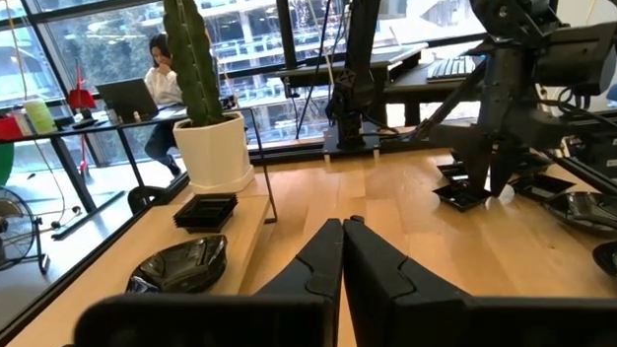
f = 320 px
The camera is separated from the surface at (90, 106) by three hundred sixteen centimetres.
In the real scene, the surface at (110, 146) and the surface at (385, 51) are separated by three hundred twenty-six centimetres, point to point.
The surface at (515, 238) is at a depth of thirty-nine centimetres.
